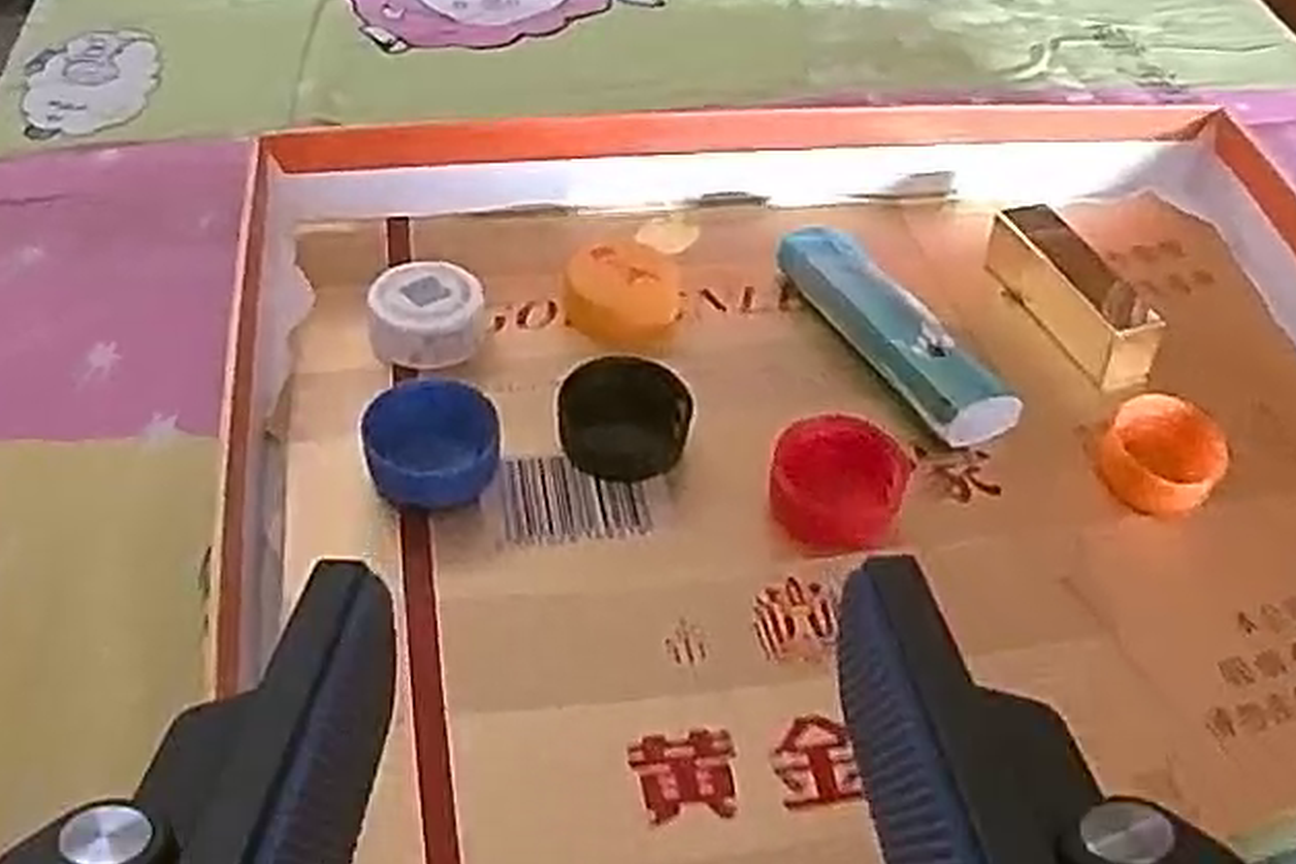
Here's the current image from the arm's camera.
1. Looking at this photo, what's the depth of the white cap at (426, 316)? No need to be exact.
That's 31 centimeters.
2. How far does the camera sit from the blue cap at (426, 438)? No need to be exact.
Its depth is about 28 centimeters.
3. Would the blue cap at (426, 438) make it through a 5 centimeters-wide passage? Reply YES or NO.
YES
